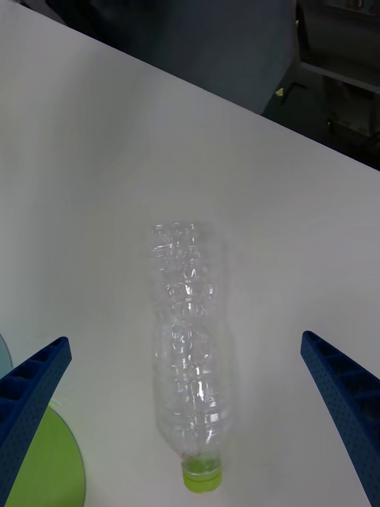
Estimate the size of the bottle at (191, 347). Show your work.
Actual size ≈ 21.2 cm
Edges: (187, 222), (196, 491)
Size in the image = √((196 - 187)² + (491 - 222)²) = 269 px
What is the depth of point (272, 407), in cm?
24.6
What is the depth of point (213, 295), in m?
0.271
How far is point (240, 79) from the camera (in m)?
0.936
